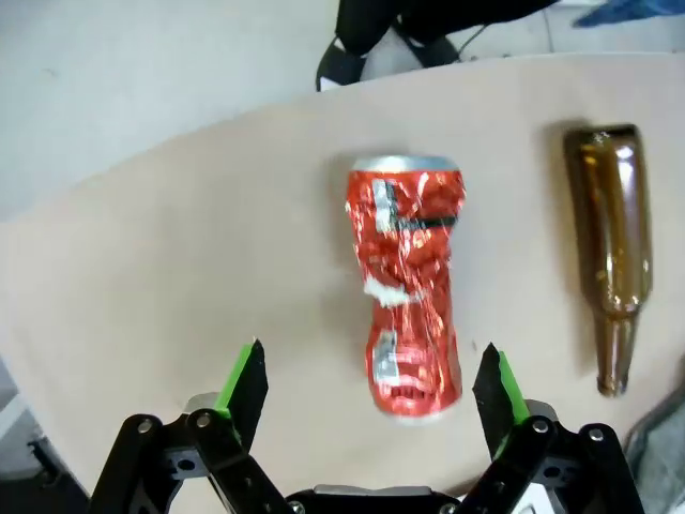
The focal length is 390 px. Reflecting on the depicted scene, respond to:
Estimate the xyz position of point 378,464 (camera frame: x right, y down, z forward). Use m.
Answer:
(0.020, 0.131, 0.249)

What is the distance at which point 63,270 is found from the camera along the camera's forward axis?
0.19m

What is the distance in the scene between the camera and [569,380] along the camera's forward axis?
0.852ft

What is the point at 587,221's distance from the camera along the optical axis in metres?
0.21

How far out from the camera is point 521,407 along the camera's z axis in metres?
0.11

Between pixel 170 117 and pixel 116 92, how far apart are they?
0.22 metres

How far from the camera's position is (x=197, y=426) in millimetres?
96

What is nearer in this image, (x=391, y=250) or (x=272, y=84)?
(x=391, y=250)

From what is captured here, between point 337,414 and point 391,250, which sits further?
point 337,414

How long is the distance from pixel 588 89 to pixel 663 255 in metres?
0.15

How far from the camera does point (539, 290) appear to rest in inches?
9.30

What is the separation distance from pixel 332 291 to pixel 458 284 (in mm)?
76

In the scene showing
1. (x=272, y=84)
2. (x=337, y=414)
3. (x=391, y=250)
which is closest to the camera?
(x=391, y=250)

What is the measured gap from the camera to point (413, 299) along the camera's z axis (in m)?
0.17

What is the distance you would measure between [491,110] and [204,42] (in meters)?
1.09

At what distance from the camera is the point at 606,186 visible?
0.629ft

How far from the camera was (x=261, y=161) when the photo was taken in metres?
0.20

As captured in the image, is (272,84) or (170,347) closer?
(170,347)

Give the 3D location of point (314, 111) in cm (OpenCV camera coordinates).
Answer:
(-1.9, -8.8, 19.3)

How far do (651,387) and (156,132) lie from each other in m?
1.24

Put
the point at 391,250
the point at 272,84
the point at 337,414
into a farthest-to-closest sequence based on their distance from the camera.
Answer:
the point at 272,84 > the point at 337,414 > the point at 391,250

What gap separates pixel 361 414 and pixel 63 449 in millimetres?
230

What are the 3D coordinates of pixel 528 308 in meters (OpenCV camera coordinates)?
(0.118, 0.021, 0.237)
